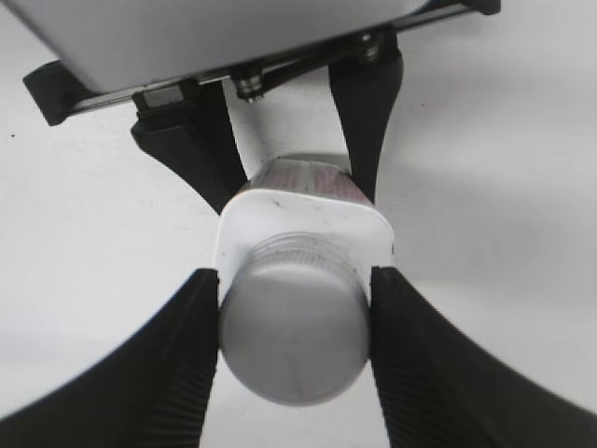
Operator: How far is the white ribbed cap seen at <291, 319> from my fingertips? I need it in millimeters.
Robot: ~9 millimetres.
